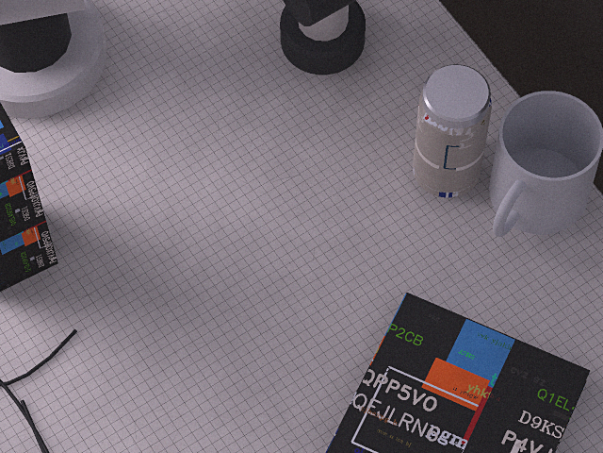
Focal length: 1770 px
Give me the depth of the spot at pixel column 349, row 44.
Around 1.61 metres.

Estimate the true distance between the jar located at column 451, row 130 and the mug located at column 546, row 150.
Around 0.15 metres.

The spot at pixel column 28, row 268 to the spot at pixel column 349, row 44, how far?
Around 0.35 metres.

